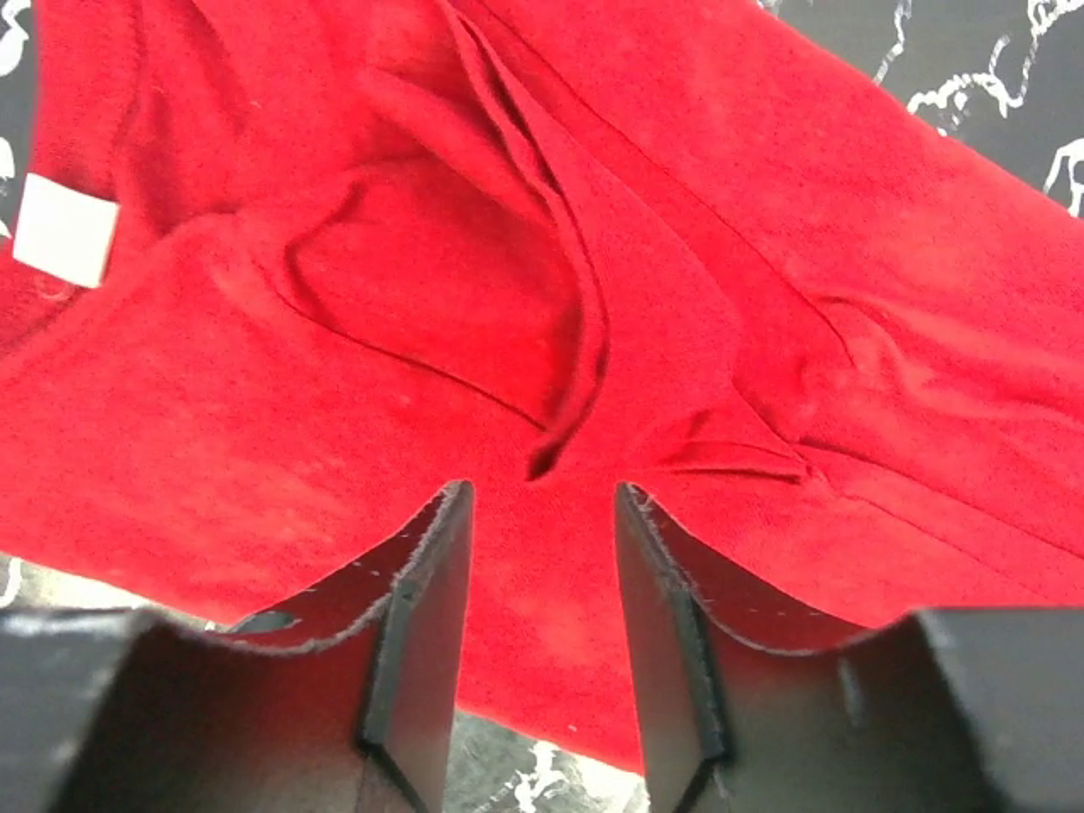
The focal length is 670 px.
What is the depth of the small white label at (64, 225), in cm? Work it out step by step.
Real size ~ 2.5 cm
Edges: (49, 273), (76, 191)
Size in the image = sqrt((76 - 49)**2 + (273 - 191)**2) = 86 px
Distance from the camera = focal length * real size / size in the image = 670 * 2.5 / 86 = 19.5 cm
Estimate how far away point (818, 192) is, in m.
0.22
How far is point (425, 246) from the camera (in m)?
0.19
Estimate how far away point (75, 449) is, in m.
0.19
